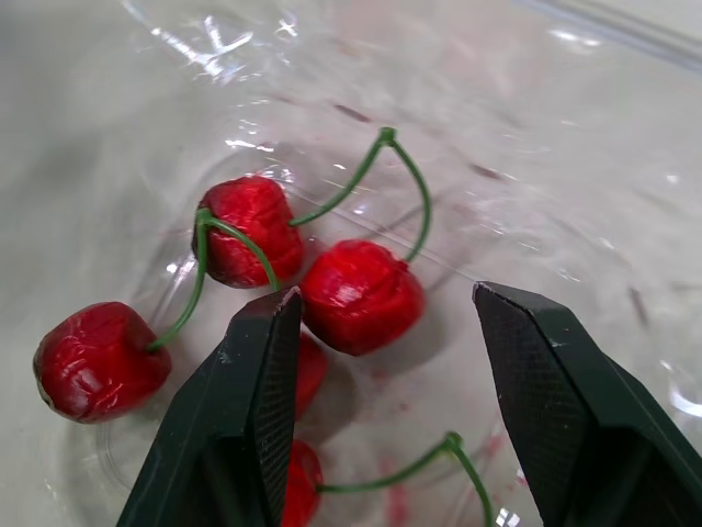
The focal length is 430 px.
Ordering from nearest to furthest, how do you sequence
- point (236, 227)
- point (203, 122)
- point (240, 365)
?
1. point (240, 365)
2. point (236, 227)
3. point (203, 122)

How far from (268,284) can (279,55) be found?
7.3 centimetres

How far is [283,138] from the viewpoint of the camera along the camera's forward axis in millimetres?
132

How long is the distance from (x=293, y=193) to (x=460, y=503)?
9.9cm

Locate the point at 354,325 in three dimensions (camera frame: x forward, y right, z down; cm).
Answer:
(10.4, 0.1, 1.5)

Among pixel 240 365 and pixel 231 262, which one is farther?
pixel 231 262

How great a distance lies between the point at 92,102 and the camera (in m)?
0.142

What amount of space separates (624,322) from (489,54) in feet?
0.278

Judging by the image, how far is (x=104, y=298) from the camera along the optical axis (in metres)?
0.134

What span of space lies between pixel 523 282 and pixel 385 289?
0.137ft

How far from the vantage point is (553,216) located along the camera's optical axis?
11.8cm

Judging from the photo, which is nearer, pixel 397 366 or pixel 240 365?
pixel 240 365

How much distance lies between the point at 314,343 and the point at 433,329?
0.112ft

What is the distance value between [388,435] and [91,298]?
10.1 centimetres

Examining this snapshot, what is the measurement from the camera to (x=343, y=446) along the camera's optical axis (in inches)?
4.79

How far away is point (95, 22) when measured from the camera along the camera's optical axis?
0.476 feet

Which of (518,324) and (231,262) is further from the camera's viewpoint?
(231,262)

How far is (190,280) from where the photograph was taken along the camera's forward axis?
0.131 m

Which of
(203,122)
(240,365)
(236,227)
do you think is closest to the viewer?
(240,365)

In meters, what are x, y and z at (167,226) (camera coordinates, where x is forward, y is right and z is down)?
(0.134, -0.058, -0.012)

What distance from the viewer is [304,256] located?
128 millimetres

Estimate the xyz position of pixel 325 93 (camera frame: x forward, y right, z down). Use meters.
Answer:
(0.133, -0.008, -0.053)

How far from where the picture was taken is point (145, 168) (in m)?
0.137
